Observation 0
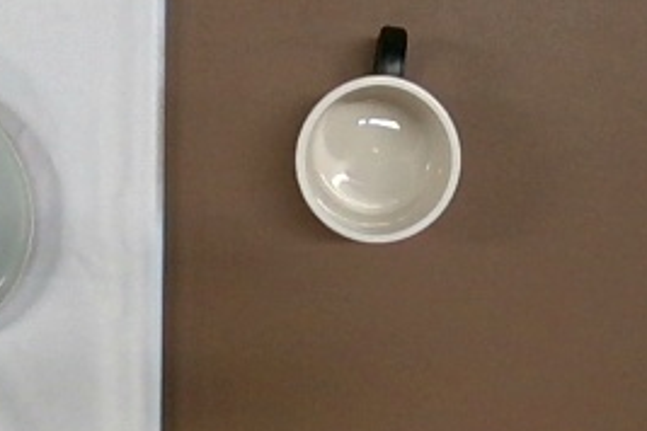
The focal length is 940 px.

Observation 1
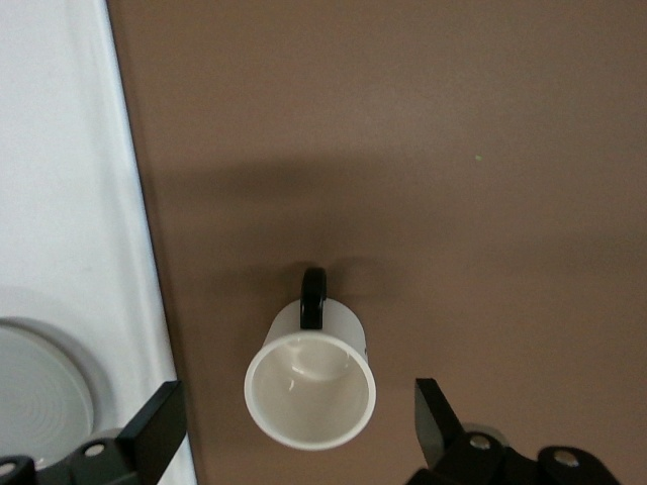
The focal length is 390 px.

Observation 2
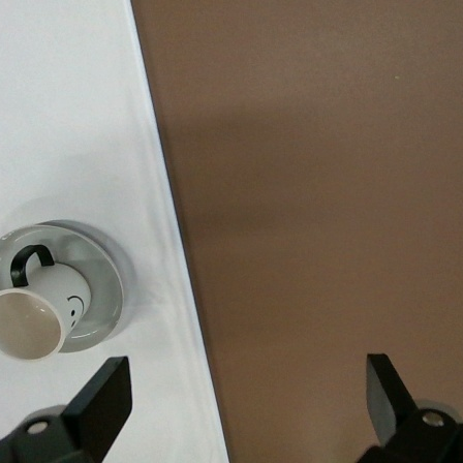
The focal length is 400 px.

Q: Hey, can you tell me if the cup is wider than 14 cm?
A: No.
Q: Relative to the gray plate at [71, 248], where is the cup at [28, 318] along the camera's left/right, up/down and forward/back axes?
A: Left by 4 cm; down by 8 cm; back by 3 cm.
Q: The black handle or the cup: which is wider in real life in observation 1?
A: The cup.
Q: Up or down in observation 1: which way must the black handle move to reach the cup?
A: Down.
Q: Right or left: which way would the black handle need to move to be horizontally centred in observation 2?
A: Right.
